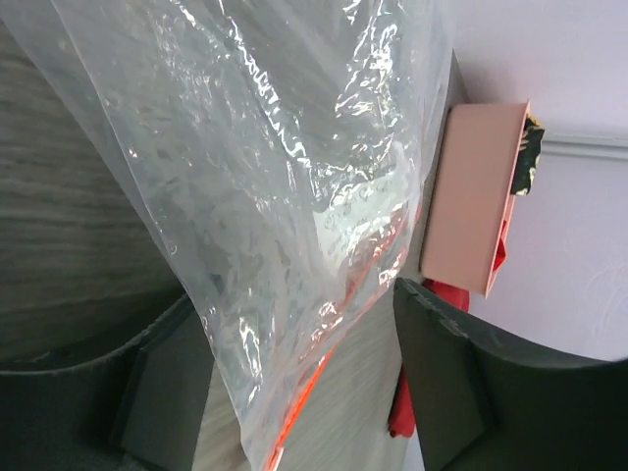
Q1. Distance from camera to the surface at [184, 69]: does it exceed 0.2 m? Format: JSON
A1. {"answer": false}

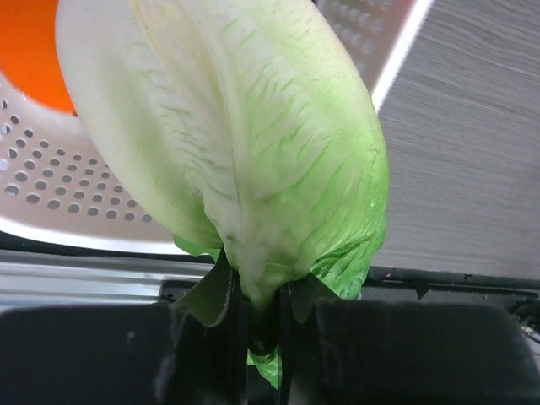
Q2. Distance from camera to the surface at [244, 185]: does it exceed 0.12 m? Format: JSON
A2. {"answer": false}

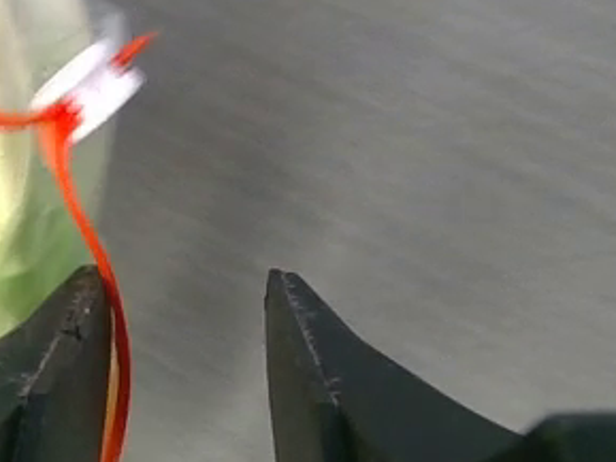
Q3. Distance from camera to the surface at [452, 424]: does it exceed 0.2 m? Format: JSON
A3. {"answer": false}

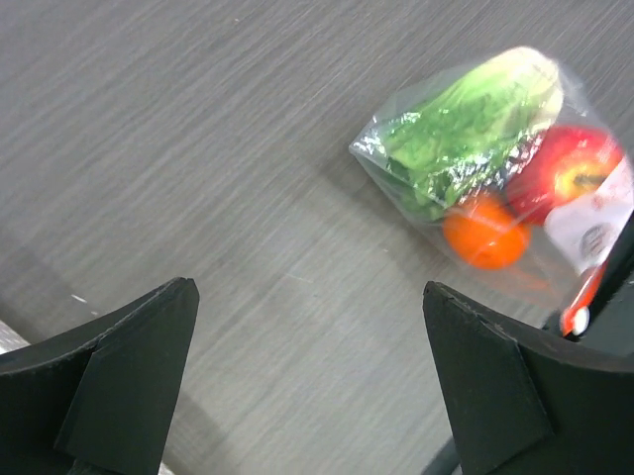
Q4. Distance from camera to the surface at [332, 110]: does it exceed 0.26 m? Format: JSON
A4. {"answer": true}

